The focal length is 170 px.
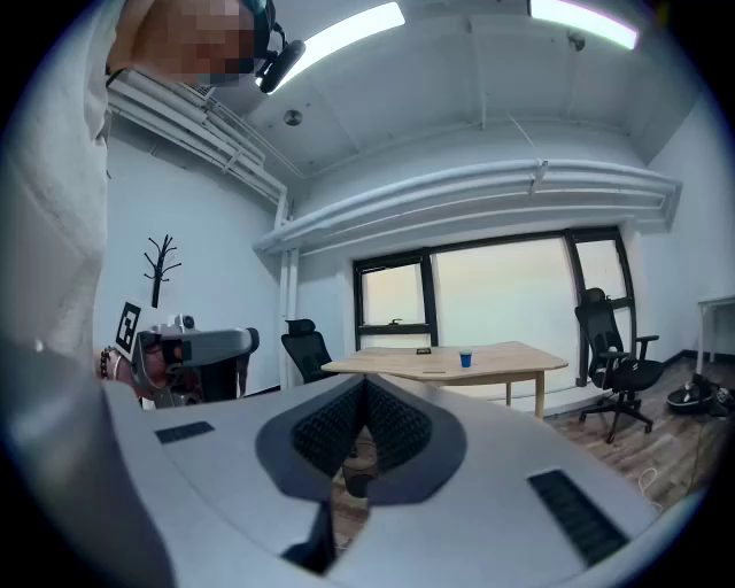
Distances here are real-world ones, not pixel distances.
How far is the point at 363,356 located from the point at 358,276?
1.143 meters

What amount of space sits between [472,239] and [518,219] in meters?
0.512

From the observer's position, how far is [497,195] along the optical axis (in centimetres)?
125.5

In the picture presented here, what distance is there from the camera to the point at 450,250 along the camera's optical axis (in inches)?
71.25

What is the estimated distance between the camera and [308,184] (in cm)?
241.1

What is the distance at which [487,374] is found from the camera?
67.9 centimetres

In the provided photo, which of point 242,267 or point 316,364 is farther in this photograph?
point 242,267

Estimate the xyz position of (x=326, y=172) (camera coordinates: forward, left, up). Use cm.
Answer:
(224.5, 60.6, 166.8)

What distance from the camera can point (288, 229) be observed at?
5.626 feet

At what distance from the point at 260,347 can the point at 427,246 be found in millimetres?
2414

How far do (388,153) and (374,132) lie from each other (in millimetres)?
333

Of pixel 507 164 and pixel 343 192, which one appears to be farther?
pixel 343 192

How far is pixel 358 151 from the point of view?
1.983 metres

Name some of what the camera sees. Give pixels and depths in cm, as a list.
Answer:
- blue paper cup [465,360]: 81.6 cm

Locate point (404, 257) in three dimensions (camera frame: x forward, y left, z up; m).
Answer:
(1.985, -0.433, 0.332)

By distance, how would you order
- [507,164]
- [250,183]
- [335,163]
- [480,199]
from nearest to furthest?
[507,164]
[480,199]
[250,183]
[335,163]

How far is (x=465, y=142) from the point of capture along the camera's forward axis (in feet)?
4.871

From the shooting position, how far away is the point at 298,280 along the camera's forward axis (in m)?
2.302
